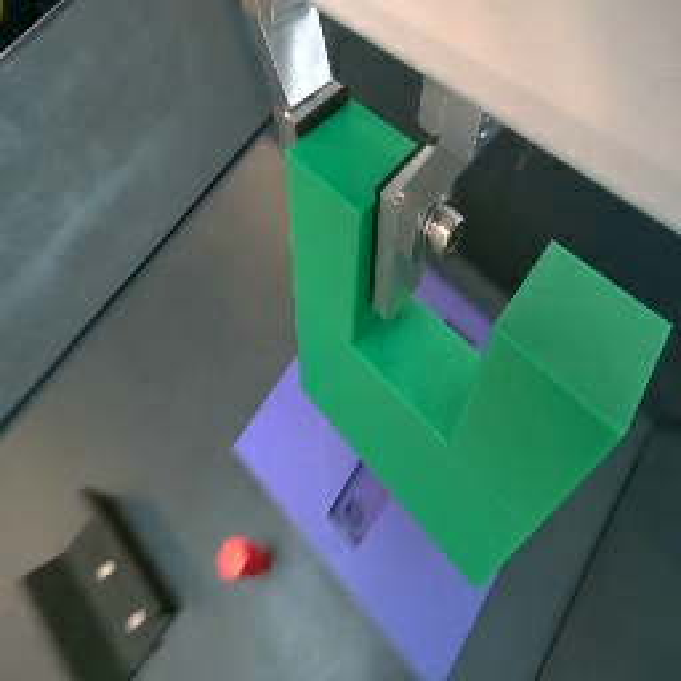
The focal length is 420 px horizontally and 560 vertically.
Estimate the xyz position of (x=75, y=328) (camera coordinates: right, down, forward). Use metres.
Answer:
(-0.307, -0.010, 0.492)

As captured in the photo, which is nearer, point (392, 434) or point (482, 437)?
point (482, 437)

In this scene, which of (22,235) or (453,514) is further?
(22,235)

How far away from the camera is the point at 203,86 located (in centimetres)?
53.2

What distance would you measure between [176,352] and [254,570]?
0.224 metres

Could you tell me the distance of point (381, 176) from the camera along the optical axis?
11.7 centimetres

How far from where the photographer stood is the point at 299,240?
0.457ft

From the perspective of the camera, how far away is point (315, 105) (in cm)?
12.7

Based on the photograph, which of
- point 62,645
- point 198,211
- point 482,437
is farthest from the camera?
point 198,211

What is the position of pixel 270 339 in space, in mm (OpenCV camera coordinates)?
(-73, -1, 479)

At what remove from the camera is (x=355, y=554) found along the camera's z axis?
352 millimetres

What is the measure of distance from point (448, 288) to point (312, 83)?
12.57 inches

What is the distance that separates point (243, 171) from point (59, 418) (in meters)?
0.317

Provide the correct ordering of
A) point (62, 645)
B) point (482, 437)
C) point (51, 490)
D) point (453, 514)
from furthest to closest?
1. point (51, 490)
2. point (62, 645)
3. point (453, 514)
4. point (482, 437)

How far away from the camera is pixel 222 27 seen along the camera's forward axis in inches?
21.09

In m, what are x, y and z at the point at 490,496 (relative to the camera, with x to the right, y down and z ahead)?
(0.049, 0.037, 0.129)

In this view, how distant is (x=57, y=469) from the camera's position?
0.452 metres

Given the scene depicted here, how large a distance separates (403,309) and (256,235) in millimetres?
399

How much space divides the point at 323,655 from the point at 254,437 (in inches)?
6.42

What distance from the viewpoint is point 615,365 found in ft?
0.294

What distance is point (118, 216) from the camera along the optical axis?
0.502 m

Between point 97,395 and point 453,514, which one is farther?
point 97,395

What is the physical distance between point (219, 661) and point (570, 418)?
1.294 feet
